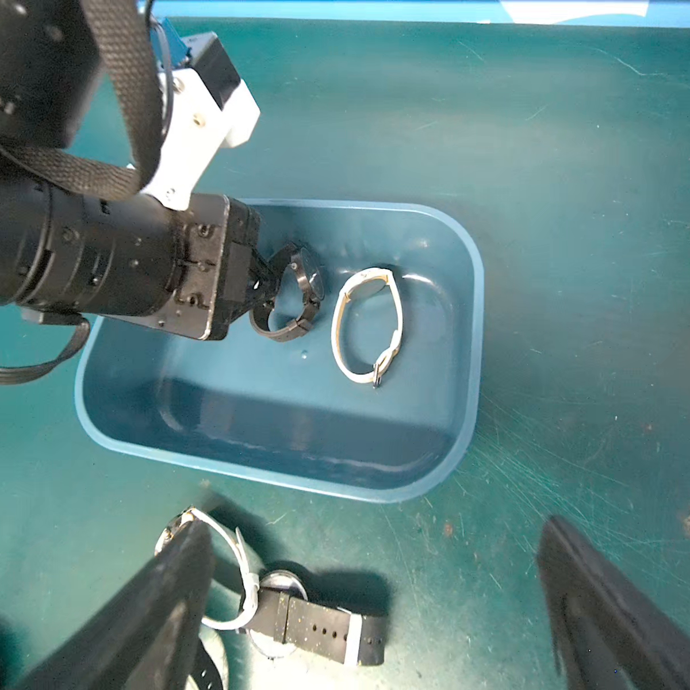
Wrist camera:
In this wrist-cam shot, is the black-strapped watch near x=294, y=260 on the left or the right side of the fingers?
Left.
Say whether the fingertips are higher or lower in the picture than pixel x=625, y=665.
Higher.
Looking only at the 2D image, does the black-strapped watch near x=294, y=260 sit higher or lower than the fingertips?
Higher.
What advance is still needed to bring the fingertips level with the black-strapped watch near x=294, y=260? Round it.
About 8 in.
